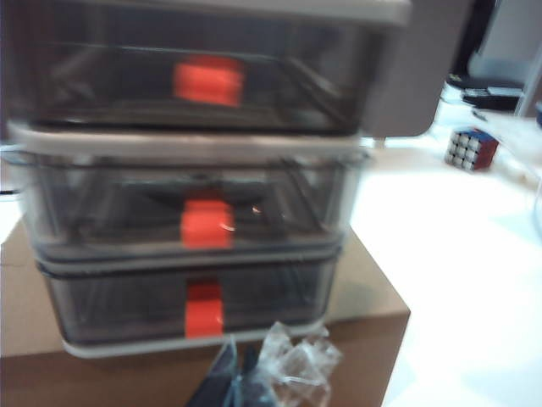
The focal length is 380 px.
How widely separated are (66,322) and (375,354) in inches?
6.60

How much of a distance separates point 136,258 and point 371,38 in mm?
125

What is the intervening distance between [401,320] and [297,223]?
0.335 ft

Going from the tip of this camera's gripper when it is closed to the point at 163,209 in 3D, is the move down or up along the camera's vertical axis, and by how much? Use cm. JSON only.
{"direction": "up", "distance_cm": 3.6}

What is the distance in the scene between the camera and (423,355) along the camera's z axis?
1.041ft

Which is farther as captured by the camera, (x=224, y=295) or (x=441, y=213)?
(x=441, y=213)

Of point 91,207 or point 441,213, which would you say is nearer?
point 91,207

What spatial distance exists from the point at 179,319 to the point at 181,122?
93 mm

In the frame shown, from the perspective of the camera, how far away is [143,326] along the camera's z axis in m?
0.18

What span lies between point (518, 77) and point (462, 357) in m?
1.17

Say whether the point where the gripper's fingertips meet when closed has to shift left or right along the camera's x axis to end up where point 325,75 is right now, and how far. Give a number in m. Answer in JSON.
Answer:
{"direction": "right", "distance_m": 0.027}

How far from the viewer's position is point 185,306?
0.582 feet

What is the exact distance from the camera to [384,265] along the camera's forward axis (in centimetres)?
42.7

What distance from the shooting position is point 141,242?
0.16m

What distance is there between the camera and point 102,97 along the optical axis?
133mm

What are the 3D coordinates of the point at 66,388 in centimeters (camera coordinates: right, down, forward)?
(-10.5, 9.2, 19.2)

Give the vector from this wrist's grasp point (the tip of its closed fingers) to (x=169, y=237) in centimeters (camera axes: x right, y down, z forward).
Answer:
(-3.6, -2.4, 6.6)

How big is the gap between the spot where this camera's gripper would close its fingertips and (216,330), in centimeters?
8.1

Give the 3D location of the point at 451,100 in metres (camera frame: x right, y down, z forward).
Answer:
(0.491, -0.294, 1.093)

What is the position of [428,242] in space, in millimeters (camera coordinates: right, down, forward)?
(187, 47, 482)

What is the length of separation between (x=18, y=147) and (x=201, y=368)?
5.41 inches

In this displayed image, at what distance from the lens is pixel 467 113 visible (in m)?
0.99

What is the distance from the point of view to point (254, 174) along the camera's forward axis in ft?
0.51

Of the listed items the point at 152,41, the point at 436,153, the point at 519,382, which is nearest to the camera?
the point at 152,41

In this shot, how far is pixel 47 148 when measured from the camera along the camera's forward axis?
0.13 metres

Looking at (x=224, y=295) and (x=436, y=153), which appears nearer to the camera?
(x=224, y=295)

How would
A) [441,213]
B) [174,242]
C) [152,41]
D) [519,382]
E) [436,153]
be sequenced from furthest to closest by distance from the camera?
[436,153], [441,213], [519,382], [174,242], [152,41]
